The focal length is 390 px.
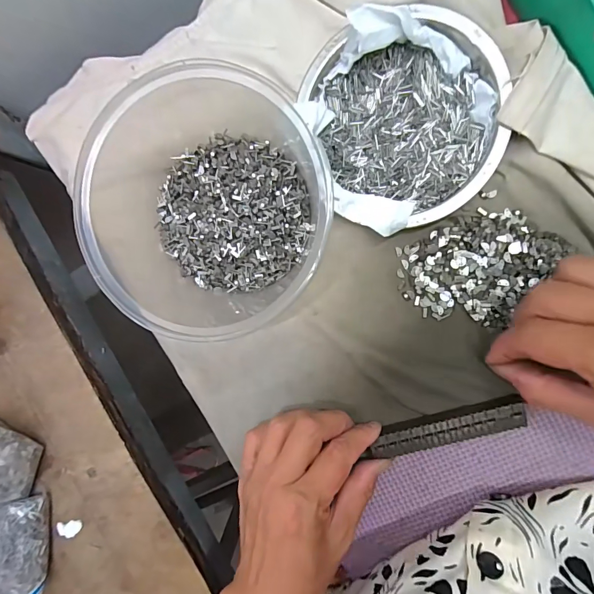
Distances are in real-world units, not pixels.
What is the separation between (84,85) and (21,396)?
0.235 m

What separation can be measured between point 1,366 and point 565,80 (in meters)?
0.407

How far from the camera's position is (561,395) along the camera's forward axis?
0.199 metres

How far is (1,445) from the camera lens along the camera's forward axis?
0.852 ft

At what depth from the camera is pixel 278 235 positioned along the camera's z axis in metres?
0.259

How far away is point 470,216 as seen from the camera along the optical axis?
241 millimetres

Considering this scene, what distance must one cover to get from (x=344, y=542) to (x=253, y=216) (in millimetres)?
208

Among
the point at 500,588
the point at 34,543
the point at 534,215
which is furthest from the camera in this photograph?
the point at 34,543

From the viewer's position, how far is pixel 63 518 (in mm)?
287

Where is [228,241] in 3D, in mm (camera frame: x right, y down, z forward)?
(-45, -36, 253)

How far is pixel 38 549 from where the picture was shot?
27.8 cm

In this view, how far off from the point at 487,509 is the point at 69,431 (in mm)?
284

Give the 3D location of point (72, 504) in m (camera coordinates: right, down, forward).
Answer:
(-0.165, 0.153, 0.284)

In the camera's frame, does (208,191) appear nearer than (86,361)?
Yes

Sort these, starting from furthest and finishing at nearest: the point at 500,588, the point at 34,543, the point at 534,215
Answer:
the point at 34,543, the point at 534,215, the point at 500,588

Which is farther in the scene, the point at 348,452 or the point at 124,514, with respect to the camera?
the point at 124,514

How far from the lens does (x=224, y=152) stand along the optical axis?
0.251 metres

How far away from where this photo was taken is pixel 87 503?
0.282 metres

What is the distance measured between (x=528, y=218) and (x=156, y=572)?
348 millimetres

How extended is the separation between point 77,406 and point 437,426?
0.249 metres

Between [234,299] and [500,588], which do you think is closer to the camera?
[500,588]

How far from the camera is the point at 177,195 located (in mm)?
255

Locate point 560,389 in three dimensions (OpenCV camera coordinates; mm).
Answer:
(137, 48, 201)
